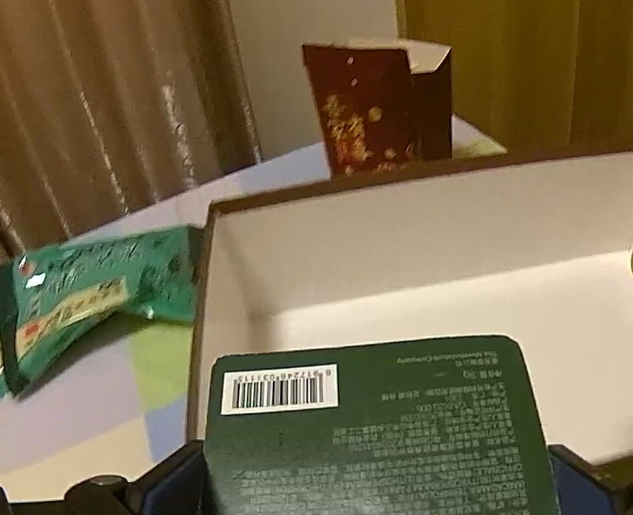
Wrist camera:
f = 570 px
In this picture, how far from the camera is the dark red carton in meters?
about 0.493 m
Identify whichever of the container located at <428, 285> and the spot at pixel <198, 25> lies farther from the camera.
the spot at pixel <198, 25>
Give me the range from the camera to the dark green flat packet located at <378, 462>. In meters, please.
about 0.116 m
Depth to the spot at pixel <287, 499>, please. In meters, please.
about 0.113 m
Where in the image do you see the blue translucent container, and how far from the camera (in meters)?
not in view
